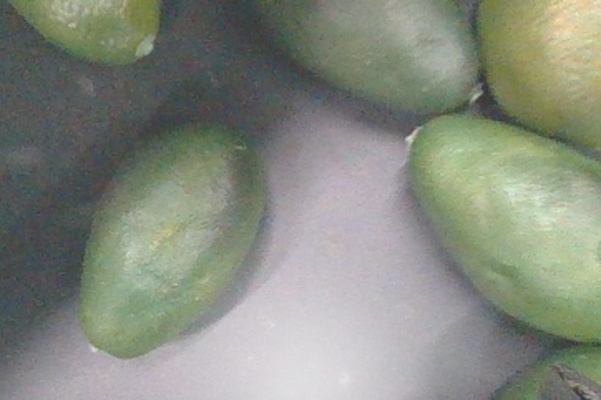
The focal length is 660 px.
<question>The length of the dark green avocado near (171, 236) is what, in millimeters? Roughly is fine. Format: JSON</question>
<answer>{"value_mm": 92}</answer>
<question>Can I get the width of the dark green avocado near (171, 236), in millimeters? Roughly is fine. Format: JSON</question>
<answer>{"value_mm": 57}</answer>
